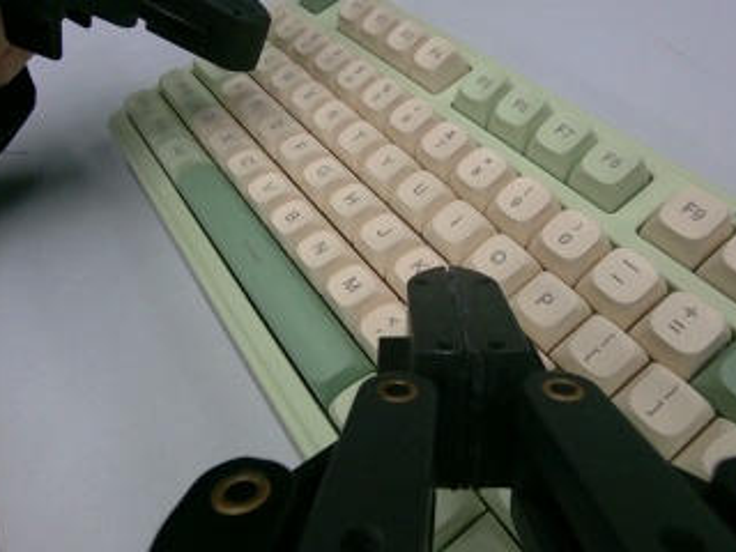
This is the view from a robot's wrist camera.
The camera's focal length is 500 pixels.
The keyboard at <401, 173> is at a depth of 6.9 in.
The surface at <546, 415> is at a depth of 2.4 in.
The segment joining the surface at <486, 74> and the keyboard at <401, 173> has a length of 2.0 in.
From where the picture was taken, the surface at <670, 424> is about 4.3 in away.
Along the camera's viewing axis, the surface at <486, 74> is 7.2 in out.
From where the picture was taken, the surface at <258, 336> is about 6.1 in away.
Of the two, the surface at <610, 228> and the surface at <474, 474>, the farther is the surface at <610, 228>.
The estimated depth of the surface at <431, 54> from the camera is 7.8 in.
